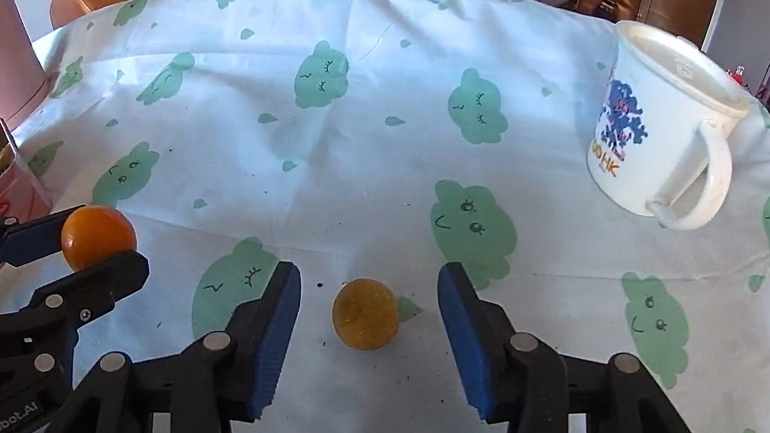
Prompt: Is this statement true or false: the white mug is not to the right of the small dull-yellow round fruit @ column 366, row 324?
Response: False

Prompt: Moving leftward in the image from the small dull-yellow round fruit @ column 366, row 324, is the gripper heading away from or toward the white mug?
Response: Away from

Prompt: In pixel coordinates where y counts downward from the top row, which of the small dull-yellow round fruit @ column 366, row 324 or the white mug has the smaller y value?
Response: The white mug

